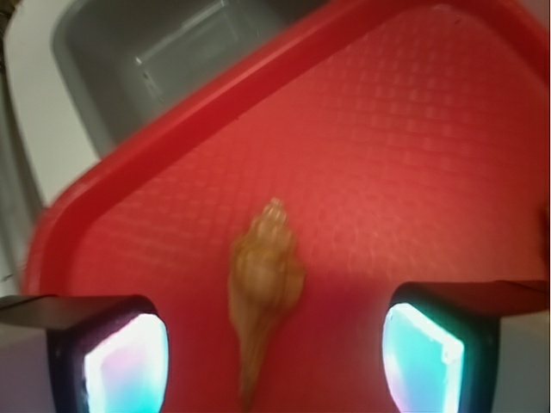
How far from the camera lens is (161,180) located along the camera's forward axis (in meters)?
0.16
